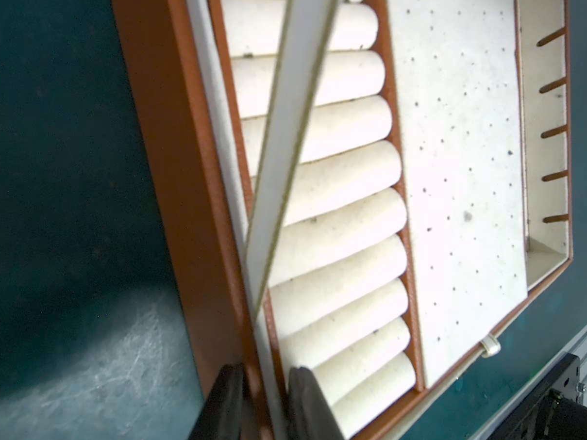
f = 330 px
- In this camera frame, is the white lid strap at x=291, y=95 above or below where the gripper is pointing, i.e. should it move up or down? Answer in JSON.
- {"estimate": "up"}
